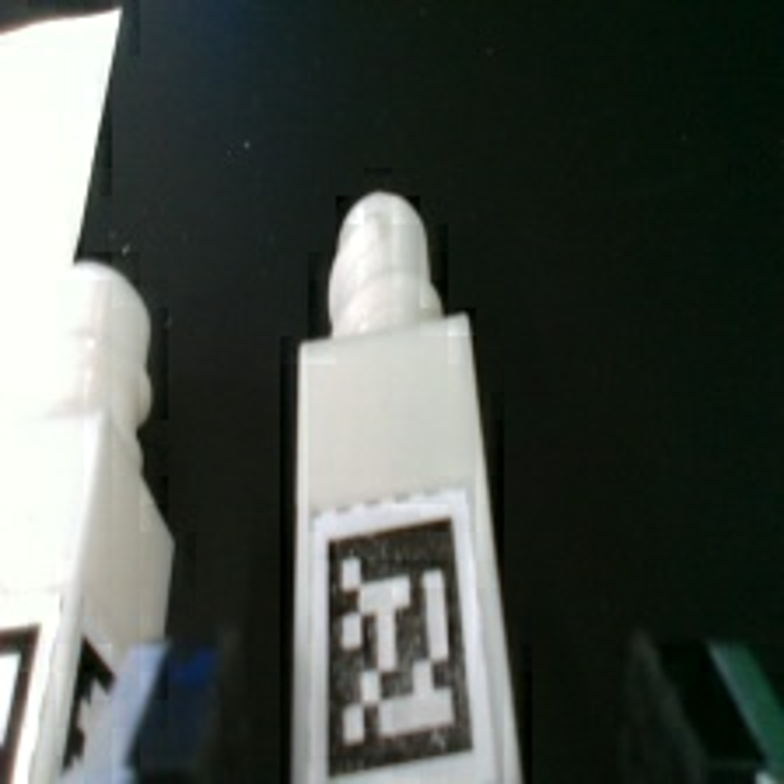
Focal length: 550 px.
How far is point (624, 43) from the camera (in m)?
0.165
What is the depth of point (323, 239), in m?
0.147
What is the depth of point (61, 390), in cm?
10.4
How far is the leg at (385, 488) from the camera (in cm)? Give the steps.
Physical size ≈ 2.9 cm
Edge pixels: (299, 488), (484, 488)
Size in the image = 484 - 299 = 185 px
Depth = focal length · physical size / size in the image = 550 · 2.9 / 185 = 8.6 cm
